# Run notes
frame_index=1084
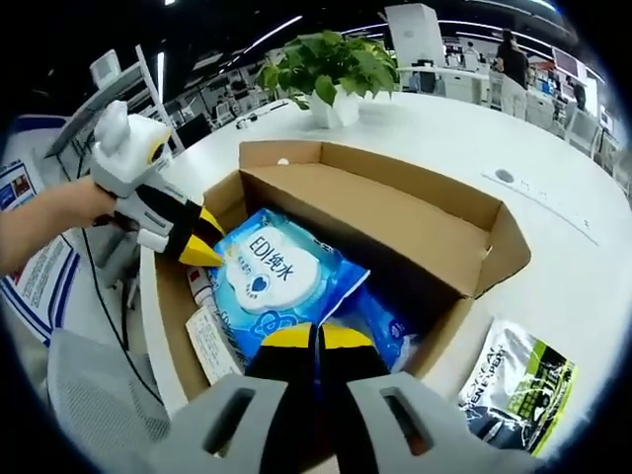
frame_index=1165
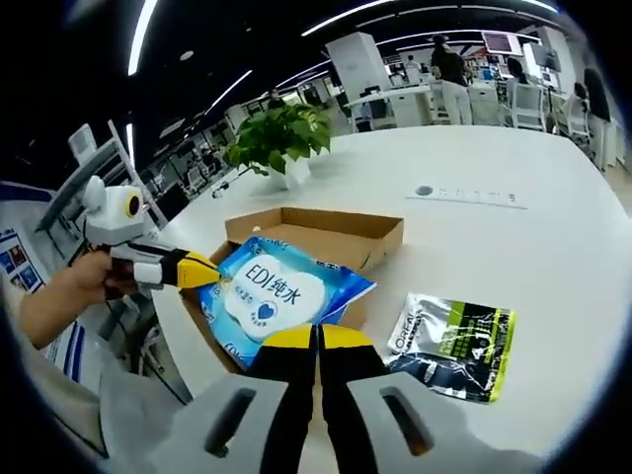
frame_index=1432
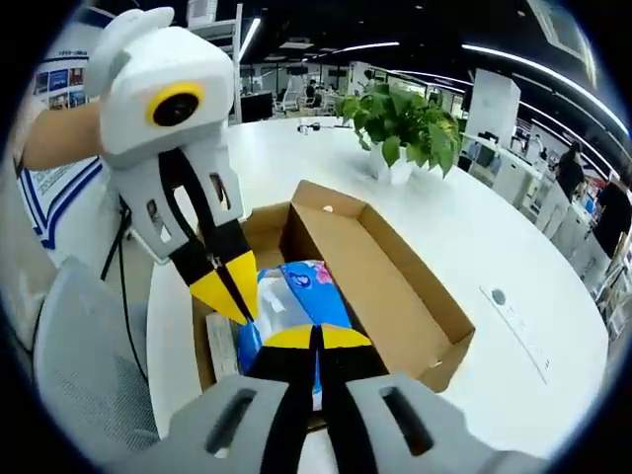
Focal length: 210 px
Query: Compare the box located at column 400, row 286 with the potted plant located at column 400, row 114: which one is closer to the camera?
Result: box
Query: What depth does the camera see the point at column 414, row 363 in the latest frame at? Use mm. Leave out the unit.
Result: 154
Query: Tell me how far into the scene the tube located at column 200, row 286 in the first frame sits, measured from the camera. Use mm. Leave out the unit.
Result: 211
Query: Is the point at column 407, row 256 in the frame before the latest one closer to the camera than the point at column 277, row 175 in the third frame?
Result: Yes.
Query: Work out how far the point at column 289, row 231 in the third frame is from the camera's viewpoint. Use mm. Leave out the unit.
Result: 333
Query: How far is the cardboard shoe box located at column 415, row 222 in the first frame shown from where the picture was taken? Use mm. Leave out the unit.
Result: 161
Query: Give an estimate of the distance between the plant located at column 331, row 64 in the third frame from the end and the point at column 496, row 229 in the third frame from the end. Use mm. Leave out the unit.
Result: 476
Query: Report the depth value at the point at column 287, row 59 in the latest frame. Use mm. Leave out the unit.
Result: 4565
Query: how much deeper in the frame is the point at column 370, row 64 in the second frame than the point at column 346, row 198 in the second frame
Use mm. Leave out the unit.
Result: 3165
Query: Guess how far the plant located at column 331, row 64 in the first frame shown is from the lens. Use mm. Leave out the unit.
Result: 371
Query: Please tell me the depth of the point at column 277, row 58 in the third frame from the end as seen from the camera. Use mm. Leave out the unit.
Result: 4475
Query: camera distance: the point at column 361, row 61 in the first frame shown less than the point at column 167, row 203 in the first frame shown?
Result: No.
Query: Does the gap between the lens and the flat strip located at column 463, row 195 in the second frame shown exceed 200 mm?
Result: Yes.
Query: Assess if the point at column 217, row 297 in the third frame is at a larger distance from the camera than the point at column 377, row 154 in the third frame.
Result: No.
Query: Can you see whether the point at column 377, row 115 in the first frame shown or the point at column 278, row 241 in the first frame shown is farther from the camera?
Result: point at column 377, row 115 in the first frame shown
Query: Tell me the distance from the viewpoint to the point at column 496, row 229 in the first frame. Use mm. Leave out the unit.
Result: 144
